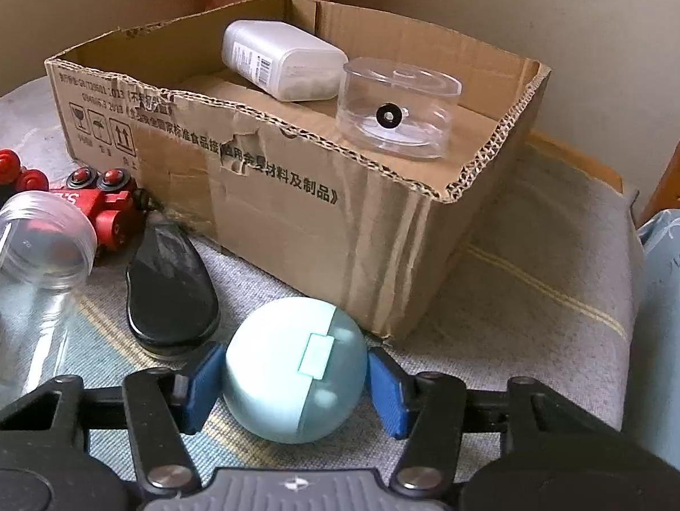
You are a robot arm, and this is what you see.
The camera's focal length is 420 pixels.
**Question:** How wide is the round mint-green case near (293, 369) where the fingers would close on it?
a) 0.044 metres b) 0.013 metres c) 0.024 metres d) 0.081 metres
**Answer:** a)

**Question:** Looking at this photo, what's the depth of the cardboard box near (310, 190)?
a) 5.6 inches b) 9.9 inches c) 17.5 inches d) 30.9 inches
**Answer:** a)

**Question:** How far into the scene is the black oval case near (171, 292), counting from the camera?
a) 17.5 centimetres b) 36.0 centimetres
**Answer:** a)

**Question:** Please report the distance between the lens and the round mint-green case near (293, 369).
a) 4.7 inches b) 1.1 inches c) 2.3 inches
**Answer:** a)

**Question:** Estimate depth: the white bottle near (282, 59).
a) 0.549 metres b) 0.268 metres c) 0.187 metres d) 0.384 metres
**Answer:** b)

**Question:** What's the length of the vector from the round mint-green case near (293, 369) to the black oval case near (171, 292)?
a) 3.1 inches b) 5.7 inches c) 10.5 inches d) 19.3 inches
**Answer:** a)

